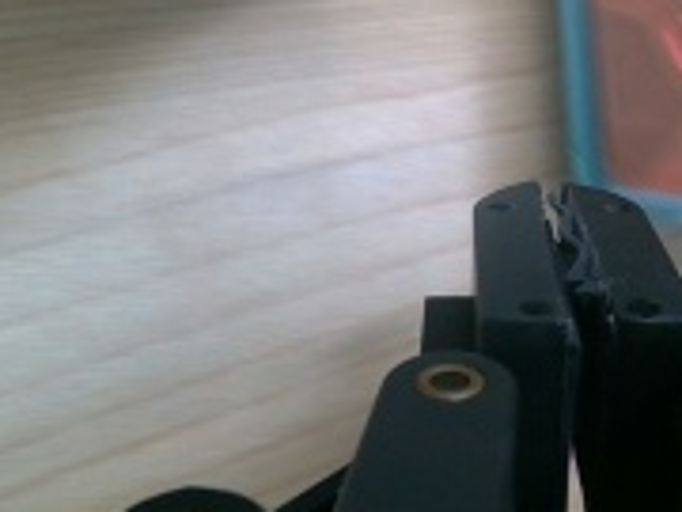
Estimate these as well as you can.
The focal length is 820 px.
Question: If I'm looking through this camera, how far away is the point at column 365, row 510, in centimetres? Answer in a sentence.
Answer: The distance from the camera to the point at column 365, row 510 is 5.8 centimetres.

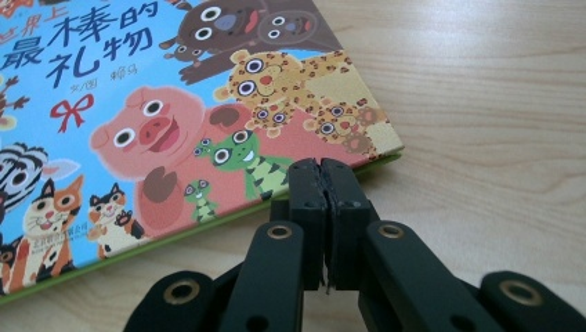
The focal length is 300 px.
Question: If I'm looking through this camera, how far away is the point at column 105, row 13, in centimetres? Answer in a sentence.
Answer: The distance from the camera to the point at column 105, row 13 is 18.4 centimetres.

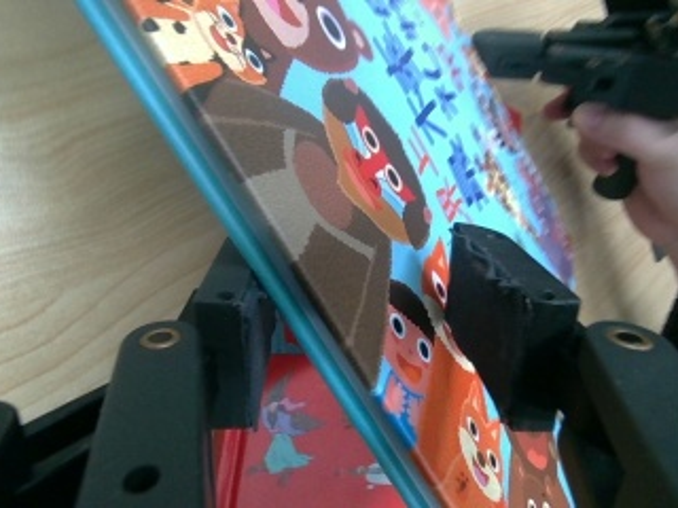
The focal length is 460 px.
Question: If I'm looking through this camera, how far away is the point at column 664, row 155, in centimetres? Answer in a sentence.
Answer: The distance from the camera to the point at column 664, row 155 is 26.9 centimetres.

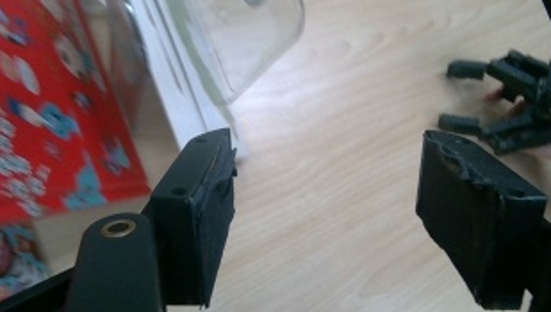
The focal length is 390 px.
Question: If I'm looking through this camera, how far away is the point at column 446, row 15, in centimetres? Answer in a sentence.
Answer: The distance from the camera to the point at column 446, row 15 is 47.1 centimetres.

